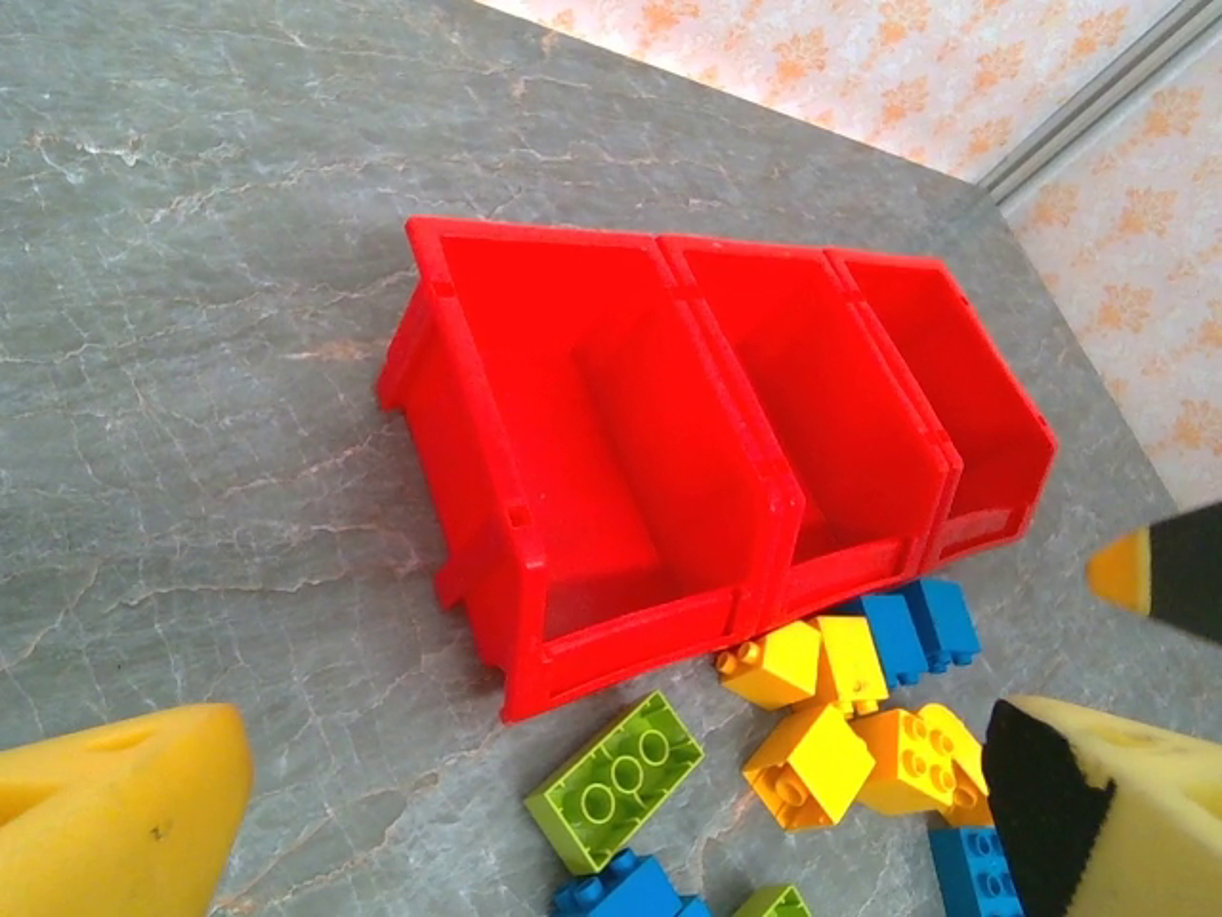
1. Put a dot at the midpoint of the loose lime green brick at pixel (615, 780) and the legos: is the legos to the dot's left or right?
right
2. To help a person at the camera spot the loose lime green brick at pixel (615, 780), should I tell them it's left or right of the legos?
left
